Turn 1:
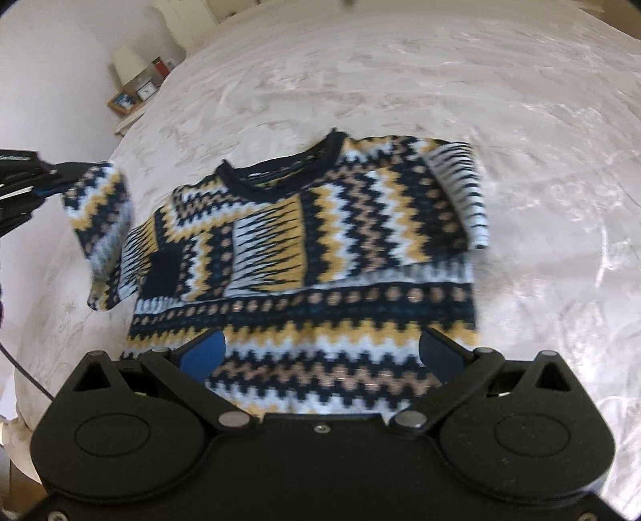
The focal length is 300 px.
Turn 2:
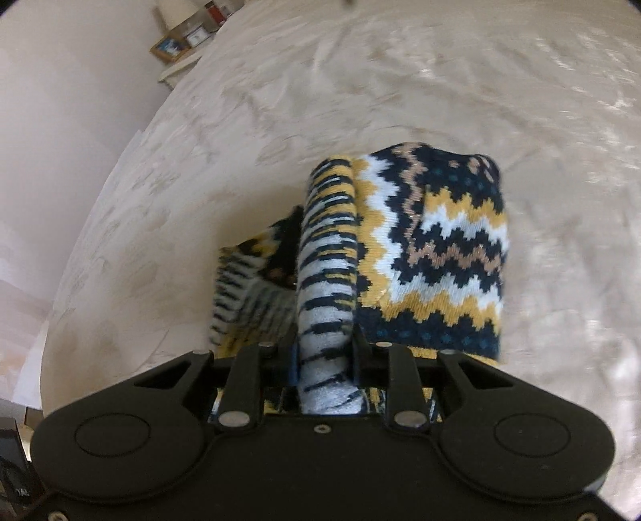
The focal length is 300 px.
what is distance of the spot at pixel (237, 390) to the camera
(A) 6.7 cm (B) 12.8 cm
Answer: (A) 6.7 cm
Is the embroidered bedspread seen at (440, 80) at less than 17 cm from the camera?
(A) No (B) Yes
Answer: (A) No
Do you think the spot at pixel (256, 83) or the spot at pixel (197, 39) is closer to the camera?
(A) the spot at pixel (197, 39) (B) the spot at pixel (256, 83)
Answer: (B) the spot at pixel (256, 83)
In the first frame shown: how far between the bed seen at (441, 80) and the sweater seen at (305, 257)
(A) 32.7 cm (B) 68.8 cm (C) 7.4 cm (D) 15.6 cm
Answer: (A) 32.7 cm
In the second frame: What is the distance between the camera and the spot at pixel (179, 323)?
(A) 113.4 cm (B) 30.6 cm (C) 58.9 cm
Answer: (B) 30.6 cm
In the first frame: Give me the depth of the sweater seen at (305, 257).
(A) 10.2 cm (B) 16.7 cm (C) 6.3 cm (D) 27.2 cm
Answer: (D) 27.2 cm
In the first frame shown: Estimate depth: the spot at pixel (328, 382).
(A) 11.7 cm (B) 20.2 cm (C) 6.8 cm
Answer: (B) 20.2 cm
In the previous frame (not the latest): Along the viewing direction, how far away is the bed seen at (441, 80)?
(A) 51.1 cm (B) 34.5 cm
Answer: (B) 34.5 cm
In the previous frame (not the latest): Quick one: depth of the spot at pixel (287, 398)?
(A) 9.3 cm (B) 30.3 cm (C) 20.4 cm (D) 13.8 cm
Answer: (C) 20.4 cm
